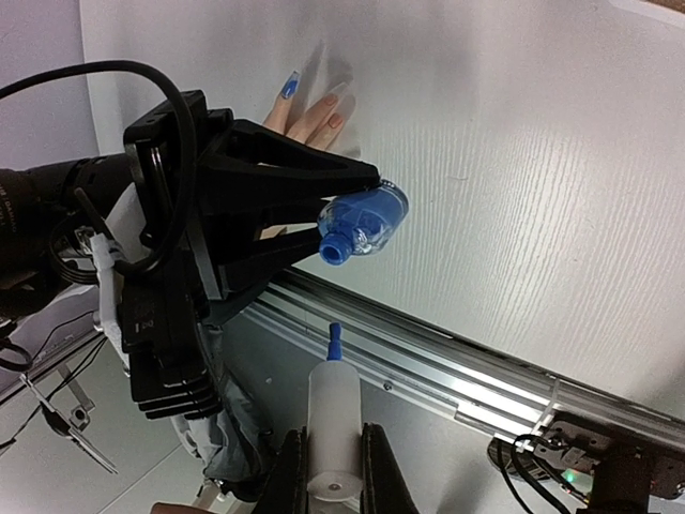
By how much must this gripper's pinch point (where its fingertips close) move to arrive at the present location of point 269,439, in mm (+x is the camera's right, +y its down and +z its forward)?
(-133, 318, 589)

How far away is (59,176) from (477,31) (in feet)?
0.89

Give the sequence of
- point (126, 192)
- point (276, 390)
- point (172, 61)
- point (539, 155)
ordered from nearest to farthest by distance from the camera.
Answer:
point (126, 192) < point (539, 155) < point (172, 61) < point (276, 390)

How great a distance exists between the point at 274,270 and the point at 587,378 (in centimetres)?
29.1

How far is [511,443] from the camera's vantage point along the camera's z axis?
0.34 metres

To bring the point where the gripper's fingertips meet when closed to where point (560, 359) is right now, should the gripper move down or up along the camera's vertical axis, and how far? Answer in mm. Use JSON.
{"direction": "down", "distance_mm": 38}

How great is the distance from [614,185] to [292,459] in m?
0.25

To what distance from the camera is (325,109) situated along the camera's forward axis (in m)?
0.29

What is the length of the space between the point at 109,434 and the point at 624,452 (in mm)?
1158

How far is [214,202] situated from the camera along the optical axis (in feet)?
0.46

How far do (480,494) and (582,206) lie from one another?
41.3cm

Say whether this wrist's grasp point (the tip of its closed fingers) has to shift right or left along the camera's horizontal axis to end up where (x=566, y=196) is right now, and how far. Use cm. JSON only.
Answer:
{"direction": "right", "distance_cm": 16.4}

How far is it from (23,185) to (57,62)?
0.65m

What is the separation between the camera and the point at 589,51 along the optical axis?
16.8cm

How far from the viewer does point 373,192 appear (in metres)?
0.16

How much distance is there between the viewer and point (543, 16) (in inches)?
6.86

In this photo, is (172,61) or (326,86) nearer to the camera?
(326,86)

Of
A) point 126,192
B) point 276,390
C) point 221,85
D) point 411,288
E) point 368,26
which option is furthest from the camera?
point 276,390

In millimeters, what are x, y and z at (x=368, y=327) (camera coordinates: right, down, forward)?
(36, 73, 385)

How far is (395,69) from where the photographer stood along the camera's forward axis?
0.830ft

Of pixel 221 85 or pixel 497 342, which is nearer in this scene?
pixel 497 342

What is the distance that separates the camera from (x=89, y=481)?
81.1 centimetres

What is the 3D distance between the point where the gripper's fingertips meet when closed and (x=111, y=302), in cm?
7.6

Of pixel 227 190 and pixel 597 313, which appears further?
pixel 597 313

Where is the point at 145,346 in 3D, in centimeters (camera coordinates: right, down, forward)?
(-5.0, 2.3, 8.7)

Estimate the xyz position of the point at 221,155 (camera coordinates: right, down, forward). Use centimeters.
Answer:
(-4.7, -4.3, 14.4)

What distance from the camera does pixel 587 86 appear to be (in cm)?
18.0
